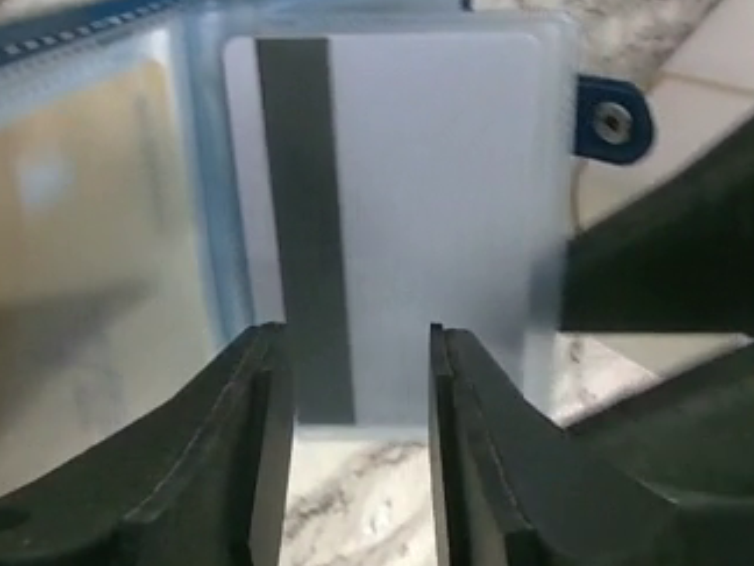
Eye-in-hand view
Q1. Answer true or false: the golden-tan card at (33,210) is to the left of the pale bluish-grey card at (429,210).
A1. True

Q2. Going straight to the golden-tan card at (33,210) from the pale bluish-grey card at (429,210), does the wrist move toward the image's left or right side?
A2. Left

